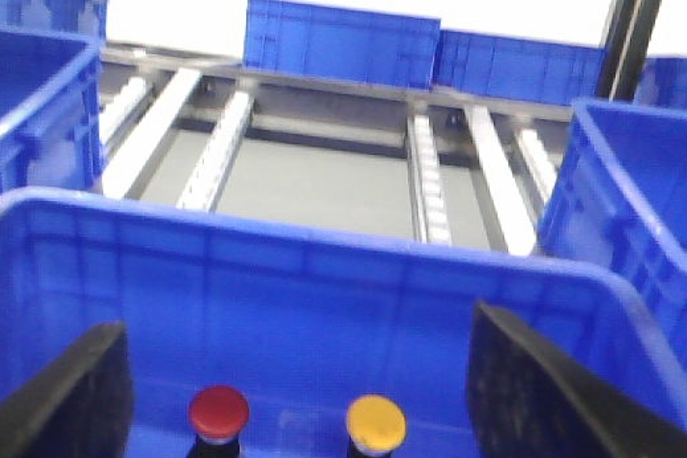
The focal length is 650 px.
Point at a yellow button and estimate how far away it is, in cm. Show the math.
Position in the image: (376, 424)
Edges: (347, 424), (405, 424)
Size in the image = 405 - 347 = 58 px
Real size ≈ 3.7 cm
Distance from the camera = focal length * real size / size in the image = 650 * 3.7 / 58 = 41.5 cm
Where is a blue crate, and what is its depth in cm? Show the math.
Position in the image: (306, 40)
Edges: (246, 32), (432, 55)
Size in the image = sqrt((432 - 246)^2 + (55 - 32)^2) = 187 px
Real size ≈ 38.6 cm
Distance from the camera = focal length * real size / size in the image = 650 * 38.6 / 187 = 134.2 cm
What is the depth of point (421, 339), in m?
0.46
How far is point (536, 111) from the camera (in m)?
1.04
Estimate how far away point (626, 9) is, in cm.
157.2
